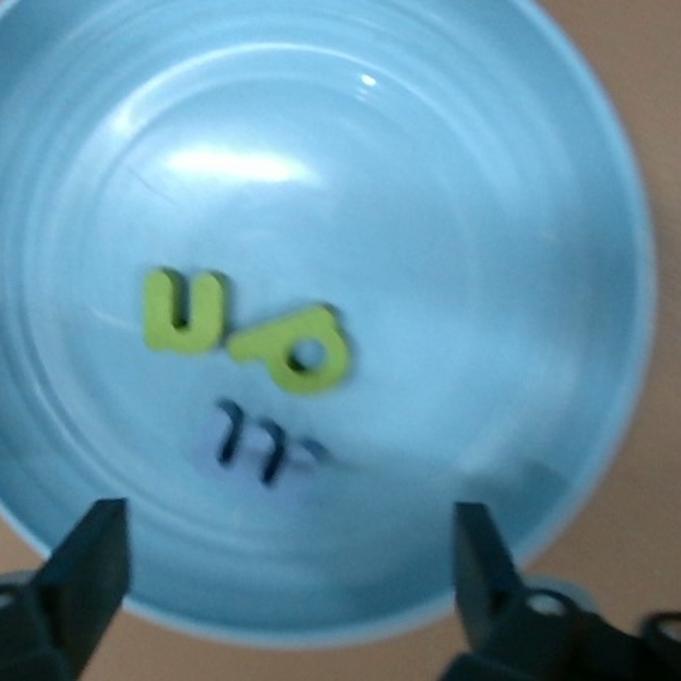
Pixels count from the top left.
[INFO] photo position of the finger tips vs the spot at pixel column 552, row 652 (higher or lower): Higher.
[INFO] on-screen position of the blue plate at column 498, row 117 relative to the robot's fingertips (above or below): Above.
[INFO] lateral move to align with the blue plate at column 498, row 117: Right 5.4 centimeters.
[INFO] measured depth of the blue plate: 17.6 centimeters.
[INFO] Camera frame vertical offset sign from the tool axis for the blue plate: Up.
